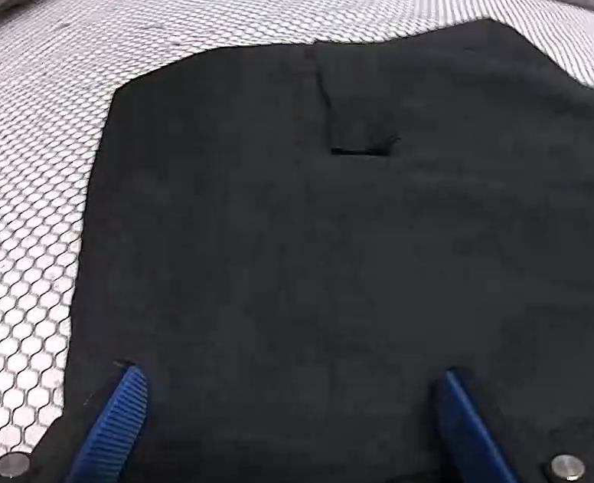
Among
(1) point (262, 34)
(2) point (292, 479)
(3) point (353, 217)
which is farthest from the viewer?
(1) point (262, 34)

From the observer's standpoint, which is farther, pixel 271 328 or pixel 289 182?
pixel 289 182

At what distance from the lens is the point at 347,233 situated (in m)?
0.17

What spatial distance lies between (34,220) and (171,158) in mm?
100

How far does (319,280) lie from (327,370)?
34 millimetres

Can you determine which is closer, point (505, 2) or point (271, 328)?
point (271, 328)

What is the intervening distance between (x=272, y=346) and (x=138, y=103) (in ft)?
0.55

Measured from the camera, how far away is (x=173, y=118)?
0.23 metres

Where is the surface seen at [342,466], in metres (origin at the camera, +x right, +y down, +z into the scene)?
(0.012, 0.058, 0.114)

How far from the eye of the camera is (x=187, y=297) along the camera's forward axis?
0.518ft

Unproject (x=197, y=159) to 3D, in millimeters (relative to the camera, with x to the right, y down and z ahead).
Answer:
(-44, -37, 205)

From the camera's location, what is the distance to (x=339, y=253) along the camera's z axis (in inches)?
6.54

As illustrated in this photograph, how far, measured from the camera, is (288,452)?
117 mm

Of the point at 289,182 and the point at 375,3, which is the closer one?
the point at 289,182

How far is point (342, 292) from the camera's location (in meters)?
0.15

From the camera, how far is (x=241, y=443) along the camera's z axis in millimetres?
119

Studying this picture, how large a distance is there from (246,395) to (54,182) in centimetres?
20.5

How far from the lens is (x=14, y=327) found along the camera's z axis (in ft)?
0.63

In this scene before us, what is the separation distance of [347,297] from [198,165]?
0.09 metres

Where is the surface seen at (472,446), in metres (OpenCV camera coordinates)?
(0.036, 0.041, 0.085)

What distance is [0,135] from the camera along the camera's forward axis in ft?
0.98

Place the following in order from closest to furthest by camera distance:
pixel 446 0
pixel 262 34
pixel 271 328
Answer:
pixel 271 328 → pixel 262 34 → pixel 446 0
